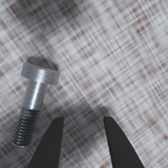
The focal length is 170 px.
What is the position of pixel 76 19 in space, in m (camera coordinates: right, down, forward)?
(-0.007, -0.059, 0.149)

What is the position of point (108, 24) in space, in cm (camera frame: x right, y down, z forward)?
(2.3, -5.6, 15.5)

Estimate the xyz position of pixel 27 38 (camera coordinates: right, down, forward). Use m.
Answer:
(-0.050, -0.040, 0.144)

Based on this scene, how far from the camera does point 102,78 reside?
0.524ft

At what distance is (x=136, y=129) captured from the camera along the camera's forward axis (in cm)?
17.3

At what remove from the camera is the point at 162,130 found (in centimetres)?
17.8

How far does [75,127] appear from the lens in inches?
6.34

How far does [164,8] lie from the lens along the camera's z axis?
16.2 centimetres

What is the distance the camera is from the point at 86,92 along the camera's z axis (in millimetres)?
159

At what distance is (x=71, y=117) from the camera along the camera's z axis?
159 millimetres

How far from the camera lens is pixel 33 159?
0.105 metres

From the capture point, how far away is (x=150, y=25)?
16.2cm
